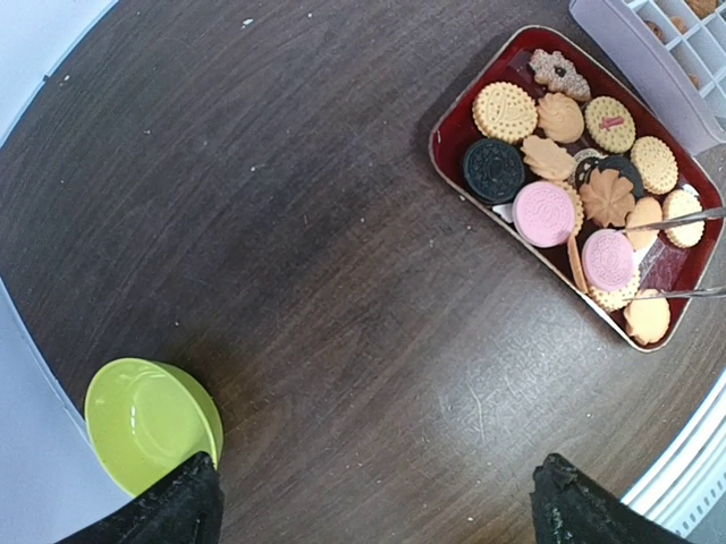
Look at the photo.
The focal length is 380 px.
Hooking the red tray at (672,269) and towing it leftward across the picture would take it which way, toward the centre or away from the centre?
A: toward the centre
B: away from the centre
A

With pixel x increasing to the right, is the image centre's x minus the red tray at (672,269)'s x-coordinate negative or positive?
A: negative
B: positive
A

